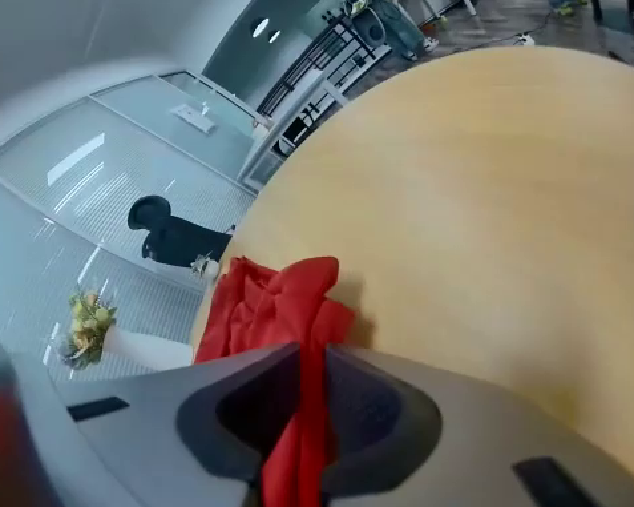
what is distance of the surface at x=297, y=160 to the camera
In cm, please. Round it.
Around 46 centimetres.

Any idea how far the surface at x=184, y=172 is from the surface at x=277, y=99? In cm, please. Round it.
I'd say 266 centimetres.

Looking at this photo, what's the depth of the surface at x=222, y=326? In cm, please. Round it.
The depth is 25 centimetres.

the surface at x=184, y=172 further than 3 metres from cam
no

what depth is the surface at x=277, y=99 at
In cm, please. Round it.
Depth: 298 centimetres.

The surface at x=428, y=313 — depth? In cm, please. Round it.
I'd estimate 11 centimetres.

